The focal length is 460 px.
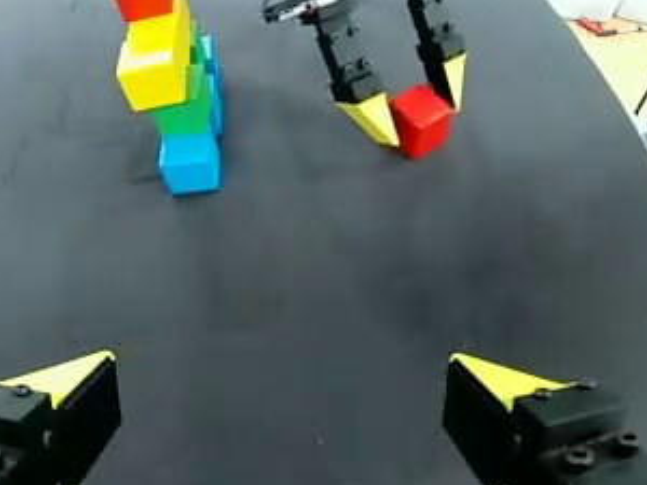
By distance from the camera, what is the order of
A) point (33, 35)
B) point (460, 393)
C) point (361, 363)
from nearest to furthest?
point (460, 393) < point (361, 363) < point (33, 35)

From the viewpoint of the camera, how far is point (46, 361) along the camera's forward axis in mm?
222

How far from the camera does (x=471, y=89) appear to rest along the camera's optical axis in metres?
0.32

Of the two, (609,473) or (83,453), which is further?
(83,453)

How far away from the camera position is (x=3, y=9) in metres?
0.40

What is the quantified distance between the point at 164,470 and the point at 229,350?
0.243 feet

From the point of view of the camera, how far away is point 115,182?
28.0 cm

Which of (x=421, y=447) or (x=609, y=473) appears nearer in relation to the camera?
(x=609, y=473)

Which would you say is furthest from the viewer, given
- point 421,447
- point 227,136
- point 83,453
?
point 227,136

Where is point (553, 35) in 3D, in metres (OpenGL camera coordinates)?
(0.224, 0.188, -0.359)

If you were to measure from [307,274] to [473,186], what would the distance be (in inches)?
4.76

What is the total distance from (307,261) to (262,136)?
97 mm

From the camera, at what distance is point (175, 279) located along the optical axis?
249mm

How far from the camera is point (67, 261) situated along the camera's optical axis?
0.825 ft

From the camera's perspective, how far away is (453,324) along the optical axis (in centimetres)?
23.8

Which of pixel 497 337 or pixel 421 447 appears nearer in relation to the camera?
pixel 421 447

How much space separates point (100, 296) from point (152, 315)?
0.118ft

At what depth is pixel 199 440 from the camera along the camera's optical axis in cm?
20.8

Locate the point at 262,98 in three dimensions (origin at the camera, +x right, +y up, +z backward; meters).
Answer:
(-0.044, 0.104, -0.315)

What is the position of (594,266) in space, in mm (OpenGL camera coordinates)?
(172, -19, -252)

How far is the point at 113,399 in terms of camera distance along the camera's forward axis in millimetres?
99

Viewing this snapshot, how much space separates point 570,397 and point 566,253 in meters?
0.21

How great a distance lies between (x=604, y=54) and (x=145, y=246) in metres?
1.97
